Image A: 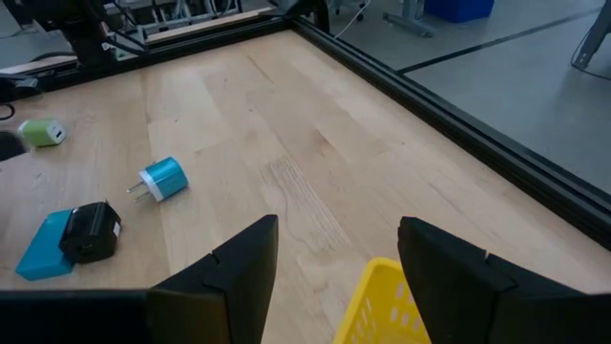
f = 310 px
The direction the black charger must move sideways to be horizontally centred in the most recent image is right.
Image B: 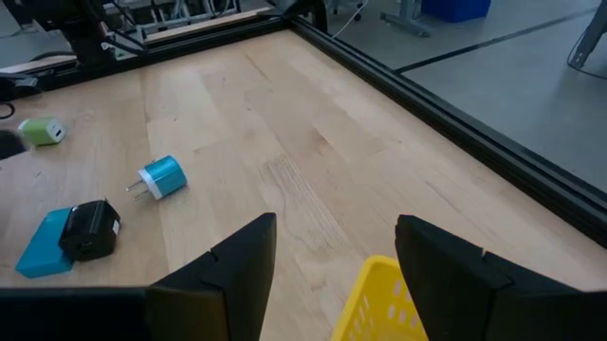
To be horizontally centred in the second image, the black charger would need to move right.
